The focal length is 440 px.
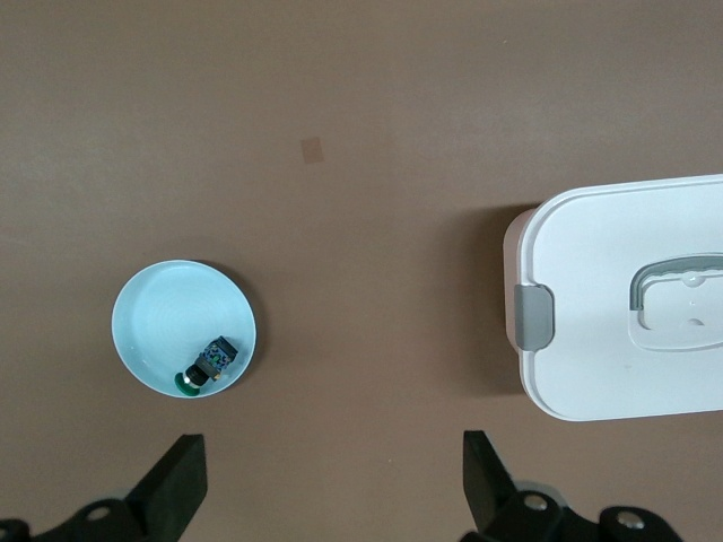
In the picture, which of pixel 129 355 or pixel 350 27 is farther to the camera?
pixel 129 355

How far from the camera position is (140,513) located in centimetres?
11.1

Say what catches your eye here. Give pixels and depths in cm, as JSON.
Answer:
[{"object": "light blue plate", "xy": [159, 317], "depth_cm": 57.7}, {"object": "white lidded box", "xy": [633, 374], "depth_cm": 43.8}, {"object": "small dark blue-and-green component", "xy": [211, 361], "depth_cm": 55.6}]

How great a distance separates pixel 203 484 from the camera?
0.148 metres

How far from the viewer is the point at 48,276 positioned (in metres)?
0.569

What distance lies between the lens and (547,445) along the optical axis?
615mm

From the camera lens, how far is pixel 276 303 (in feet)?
1.893

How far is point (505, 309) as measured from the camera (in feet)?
1.866

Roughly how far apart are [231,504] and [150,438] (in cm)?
14.9

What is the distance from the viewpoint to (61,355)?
1.926 ft

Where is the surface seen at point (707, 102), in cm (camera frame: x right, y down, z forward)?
(42.4, -21.5, 53.8)

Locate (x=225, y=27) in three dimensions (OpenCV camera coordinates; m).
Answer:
(-0.167, -0.297, 0.519)

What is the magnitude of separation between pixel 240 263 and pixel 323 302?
0.119 meters

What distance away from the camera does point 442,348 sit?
0.590 metres

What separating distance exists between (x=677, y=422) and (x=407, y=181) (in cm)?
50.9

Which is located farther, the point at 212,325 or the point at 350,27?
the point at 212,325

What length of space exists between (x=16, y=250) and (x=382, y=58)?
527 millimetres

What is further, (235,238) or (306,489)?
(306,489)
